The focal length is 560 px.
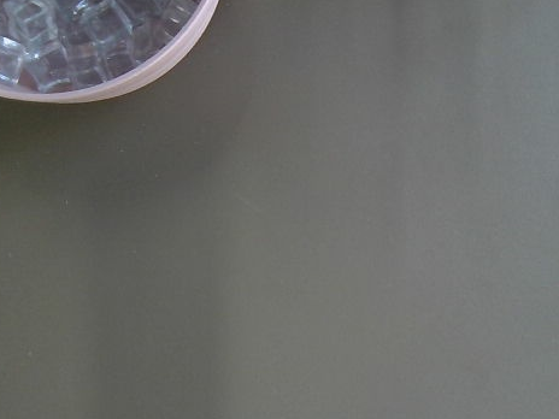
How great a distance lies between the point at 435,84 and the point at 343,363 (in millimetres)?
202

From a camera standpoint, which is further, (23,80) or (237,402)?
(237,402)

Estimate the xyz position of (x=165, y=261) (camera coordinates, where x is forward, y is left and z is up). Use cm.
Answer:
(38.9, 7.9, -3.6)

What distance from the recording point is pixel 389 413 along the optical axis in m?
0.38

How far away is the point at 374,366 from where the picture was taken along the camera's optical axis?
14.84 inches

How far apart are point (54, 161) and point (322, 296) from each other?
0.21 metres

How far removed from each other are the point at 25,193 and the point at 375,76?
255 millimetres

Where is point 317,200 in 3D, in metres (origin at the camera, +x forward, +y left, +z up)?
(0.385, -0.026, 0.006)

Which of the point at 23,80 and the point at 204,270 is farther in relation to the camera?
the point at 204,270

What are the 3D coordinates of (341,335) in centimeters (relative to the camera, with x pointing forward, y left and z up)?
(37.9, -4.3, -8.7)

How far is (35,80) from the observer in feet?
1.13

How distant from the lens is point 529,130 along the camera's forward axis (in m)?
0.38

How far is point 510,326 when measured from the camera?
1.221ft

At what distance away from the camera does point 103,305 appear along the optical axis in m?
0.39

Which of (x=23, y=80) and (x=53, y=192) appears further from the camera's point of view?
(x=53, y=192)

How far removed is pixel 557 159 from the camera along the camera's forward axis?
375mm

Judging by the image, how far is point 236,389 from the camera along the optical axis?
38.2 centimetres

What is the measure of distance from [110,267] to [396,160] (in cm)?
21.2

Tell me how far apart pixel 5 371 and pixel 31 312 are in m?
0.04

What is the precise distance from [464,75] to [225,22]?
168mm

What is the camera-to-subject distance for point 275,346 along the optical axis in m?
0.38
